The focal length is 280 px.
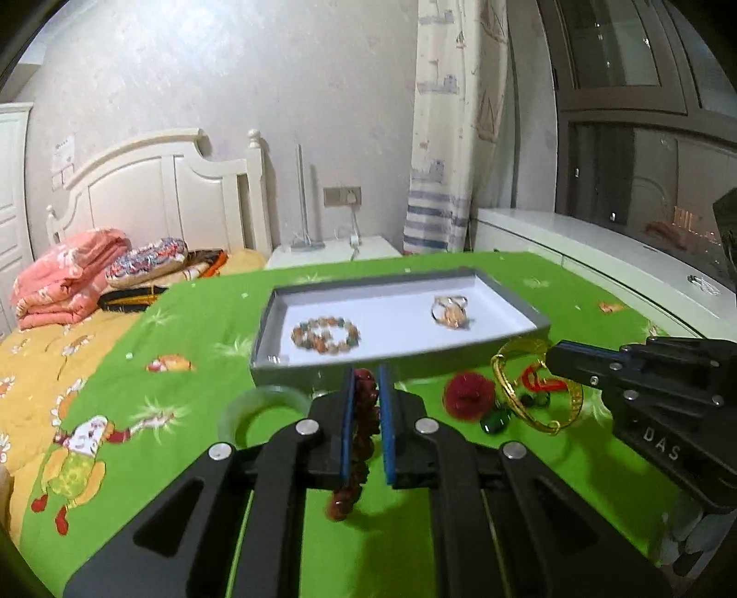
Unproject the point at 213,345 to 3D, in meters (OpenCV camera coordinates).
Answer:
(-0.178, 0.050, 0.293)

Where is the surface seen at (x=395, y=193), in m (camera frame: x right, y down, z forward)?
(0.134, -0.529, 1.298)

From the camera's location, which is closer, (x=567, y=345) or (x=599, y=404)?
(x=567, y=345)

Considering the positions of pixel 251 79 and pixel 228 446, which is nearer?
pixel 228 446

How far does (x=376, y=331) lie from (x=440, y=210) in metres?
0.832

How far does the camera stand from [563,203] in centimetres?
85.9

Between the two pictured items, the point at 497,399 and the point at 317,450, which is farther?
the point at 497,399

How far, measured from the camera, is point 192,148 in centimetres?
97.6

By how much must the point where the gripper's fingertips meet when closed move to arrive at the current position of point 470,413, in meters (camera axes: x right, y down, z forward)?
(0.078, 0.049, 0.064)

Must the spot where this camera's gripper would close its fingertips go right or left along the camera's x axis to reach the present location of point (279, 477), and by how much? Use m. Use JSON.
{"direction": "left", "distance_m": 0.021}

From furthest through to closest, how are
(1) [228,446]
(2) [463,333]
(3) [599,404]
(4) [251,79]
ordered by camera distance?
(4) [251,79]
(2) [463,333]
(3) [599,404]
(1) [228,446]

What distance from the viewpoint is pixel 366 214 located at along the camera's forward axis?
51.83 inches

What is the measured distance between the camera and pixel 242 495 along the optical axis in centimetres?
6.0

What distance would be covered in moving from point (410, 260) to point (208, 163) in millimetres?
1089

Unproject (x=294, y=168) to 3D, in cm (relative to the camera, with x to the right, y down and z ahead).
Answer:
(-33.3, -61.2, 116.3)

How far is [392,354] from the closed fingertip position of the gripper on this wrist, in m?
0.096

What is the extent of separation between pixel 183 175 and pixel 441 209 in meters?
1.161

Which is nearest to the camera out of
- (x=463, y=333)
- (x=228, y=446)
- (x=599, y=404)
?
(x=228, y=446)

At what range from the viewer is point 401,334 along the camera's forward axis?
1.000ft

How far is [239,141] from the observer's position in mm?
1054

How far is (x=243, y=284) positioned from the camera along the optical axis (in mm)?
454

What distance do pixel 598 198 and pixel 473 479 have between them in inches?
49.30

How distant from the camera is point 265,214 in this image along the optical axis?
1.192 meters

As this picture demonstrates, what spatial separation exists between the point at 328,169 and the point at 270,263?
0.518 meters

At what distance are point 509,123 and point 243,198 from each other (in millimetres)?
1132

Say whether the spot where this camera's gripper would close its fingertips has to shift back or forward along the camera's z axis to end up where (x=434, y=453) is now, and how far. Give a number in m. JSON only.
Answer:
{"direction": "back", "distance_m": 0.060}

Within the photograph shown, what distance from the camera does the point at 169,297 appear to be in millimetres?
422
